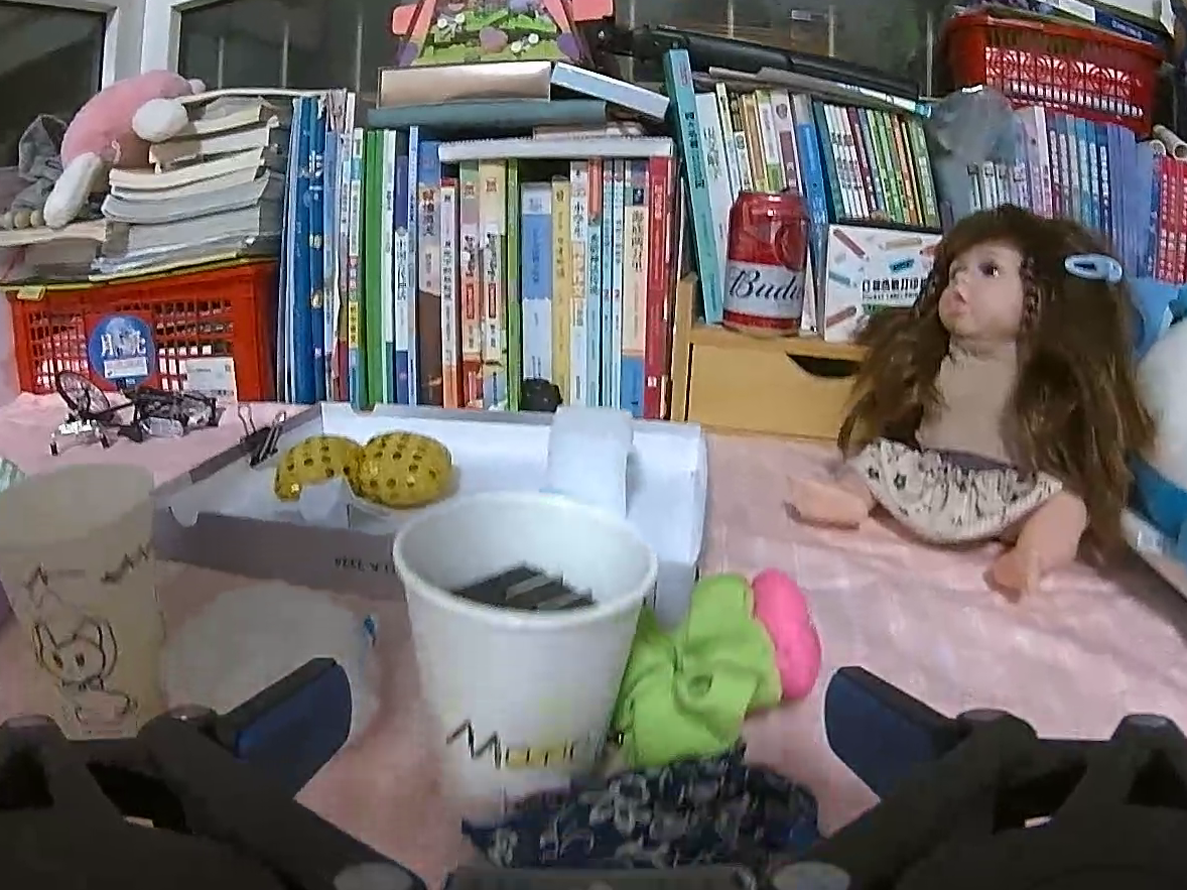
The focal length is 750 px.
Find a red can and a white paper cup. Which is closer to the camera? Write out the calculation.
Red can: pixel (766, 263), depth ≈ 55.3 cm
White paper cup: pixel (529, 641), depth ≈ 18.0 cm
Compare the depths: 18.0 < 55.3
Closer to the camera: white paper cup
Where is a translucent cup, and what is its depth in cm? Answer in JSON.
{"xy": [81, 596], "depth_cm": 21.1}
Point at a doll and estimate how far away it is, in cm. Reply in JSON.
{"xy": [977, 389], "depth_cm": 42.2}
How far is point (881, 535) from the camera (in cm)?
42.7
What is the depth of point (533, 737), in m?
0.199
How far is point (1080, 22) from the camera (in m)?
0.466
